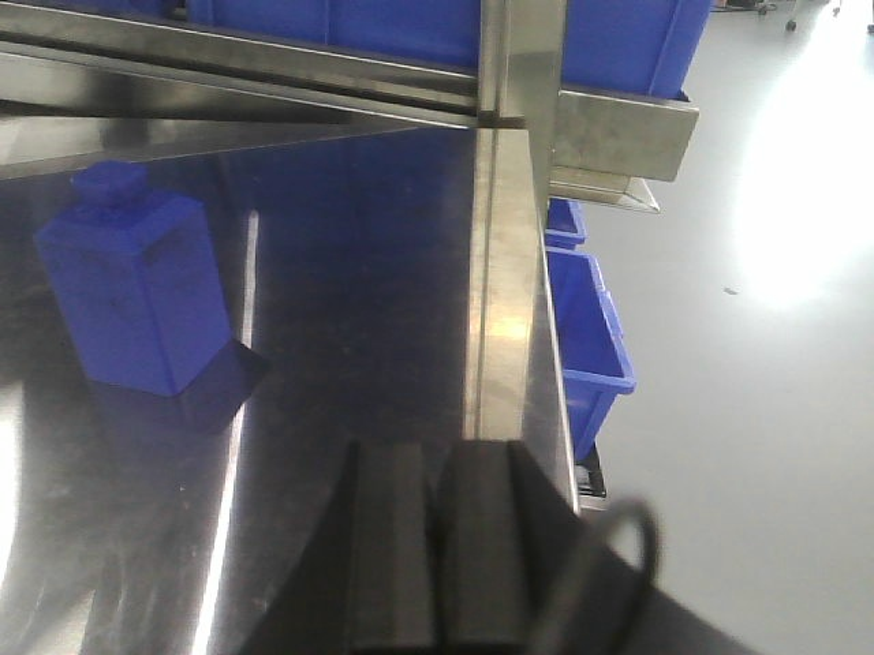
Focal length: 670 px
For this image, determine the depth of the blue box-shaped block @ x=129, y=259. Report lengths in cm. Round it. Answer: Roughly 24 cm.
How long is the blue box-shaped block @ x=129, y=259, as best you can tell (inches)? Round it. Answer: Somewhere around 4 in.
